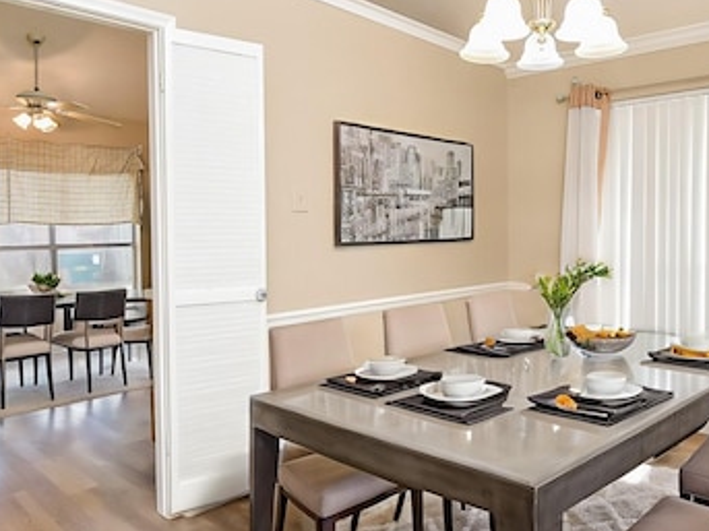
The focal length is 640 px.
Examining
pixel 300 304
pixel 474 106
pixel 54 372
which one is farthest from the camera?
pixel 54 372

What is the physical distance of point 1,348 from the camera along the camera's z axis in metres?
5.41

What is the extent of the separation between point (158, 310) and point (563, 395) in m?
2.00

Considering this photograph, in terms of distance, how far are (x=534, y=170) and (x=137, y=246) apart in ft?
16.0

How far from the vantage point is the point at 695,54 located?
3.61 m

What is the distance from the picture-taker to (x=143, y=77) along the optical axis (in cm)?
632

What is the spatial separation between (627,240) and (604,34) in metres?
2.30

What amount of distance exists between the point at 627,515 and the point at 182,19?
9.93ft

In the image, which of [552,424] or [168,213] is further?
[168,213]

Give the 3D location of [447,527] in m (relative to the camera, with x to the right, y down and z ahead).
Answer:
(0.37, 1.02, 2.49)

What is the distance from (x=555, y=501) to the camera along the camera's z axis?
50.2 inches

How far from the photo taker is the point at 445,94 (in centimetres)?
428

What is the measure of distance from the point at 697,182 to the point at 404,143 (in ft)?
6.14

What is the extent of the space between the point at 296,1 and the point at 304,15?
83mm

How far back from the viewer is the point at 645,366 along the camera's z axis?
2.19m

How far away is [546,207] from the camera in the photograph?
14.9ft

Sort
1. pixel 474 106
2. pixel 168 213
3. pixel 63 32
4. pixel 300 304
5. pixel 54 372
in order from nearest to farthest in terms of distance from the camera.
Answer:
pixel 168 213 < pixel 300 304 < pixel 474 106 < pixel 63 32 < pixel 54 372

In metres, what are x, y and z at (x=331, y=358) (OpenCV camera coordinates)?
(-0.07, 0.37, 2.61)

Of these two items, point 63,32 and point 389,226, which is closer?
point 389,226

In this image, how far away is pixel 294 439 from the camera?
1883 millimetres

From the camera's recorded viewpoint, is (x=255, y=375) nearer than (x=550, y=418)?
No

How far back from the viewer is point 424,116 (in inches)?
164

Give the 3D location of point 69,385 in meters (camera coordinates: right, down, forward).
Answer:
(-2.34, 1.00, 5.98)
